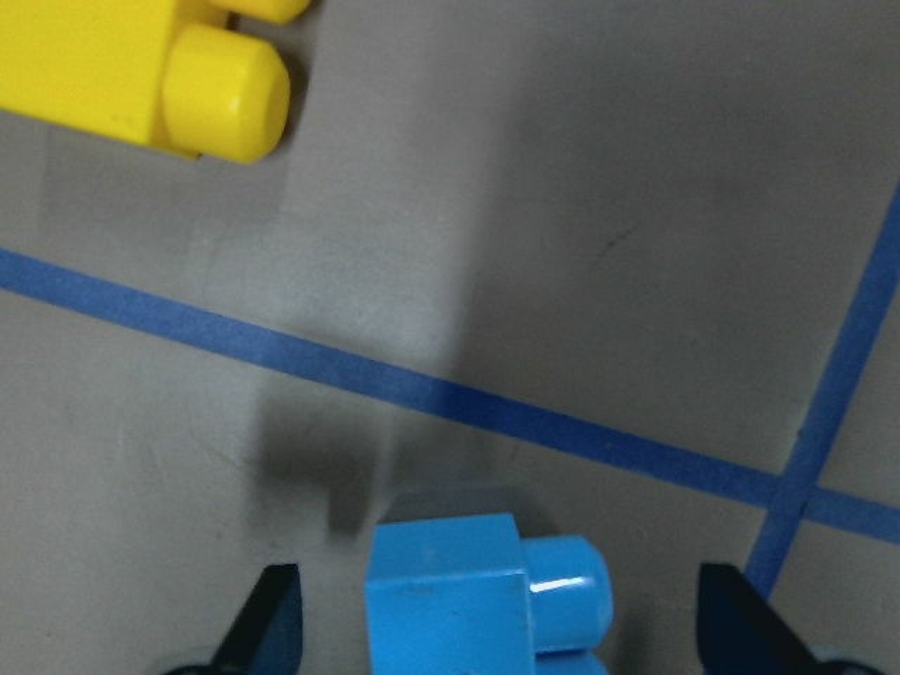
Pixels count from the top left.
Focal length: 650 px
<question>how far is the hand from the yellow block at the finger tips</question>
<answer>Close to 5.3 inches.</answer>
